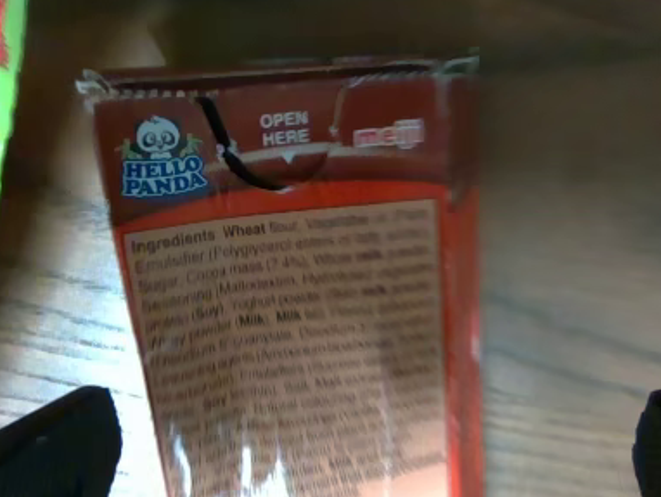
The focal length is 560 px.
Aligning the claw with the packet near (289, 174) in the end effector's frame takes 0.01 m left and 0.04 m up.
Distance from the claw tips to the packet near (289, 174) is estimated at 0.04 m.
